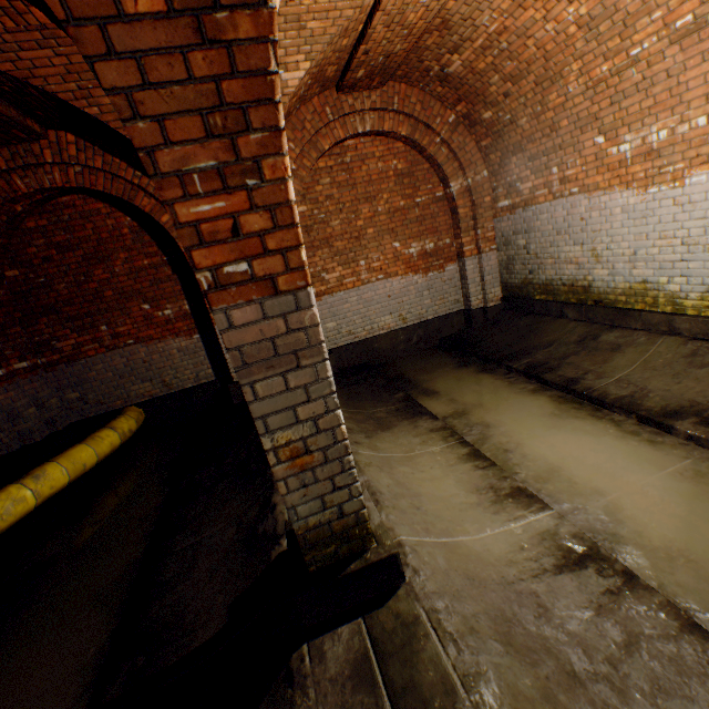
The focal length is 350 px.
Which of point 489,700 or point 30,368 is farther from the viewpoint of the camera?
point 30,368

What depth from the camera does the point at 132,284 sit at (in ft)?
20.4

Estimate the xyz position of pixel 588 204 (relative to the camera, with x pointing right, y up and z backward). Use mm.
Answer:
(3356, 2150, -5078)

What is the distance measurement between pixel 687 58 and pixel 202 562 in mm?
6605

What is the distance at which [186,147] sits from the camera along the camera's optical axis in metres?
1.37

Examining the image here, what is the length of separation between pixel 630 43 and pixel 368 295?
4.77 m

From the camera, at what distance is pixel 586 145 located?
4.80 m

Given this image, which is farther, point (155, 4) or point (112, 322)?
point (112, 322)

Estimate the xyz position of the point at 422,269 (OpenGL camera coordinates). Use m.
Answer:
(1.41, 1.75, -7.32)

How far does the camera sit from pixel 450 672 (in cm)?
163

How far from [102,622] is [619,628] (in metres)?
3.72

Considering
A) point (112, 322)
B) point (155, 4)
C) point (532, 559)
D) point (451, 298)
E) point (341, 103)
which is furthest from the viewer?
point (451, 298)

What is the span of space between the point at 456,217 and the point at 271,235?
20.9 feet

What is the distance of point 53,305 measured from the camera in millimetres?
5984

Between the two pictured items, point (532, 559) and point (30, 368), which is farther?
point (30, 368)

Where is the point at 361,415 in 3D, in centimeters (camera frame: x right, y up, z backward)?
(10, -82, -474)

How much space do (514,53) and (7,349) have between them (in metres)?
8.68

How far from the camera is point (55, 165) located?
511 centimetres

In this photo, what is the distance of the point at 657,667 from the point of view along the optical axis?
1.74 m

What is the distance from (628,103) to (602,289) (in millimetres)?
2332

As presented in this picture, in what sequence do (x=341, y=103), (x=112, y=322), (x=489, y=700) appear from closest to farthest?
(x=489, y=700) → (x=341, y=103) → (x=112, y=322)

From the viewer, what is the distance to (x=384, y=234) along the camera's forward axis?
694cm

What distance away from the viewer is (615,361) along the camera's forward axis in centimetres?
464
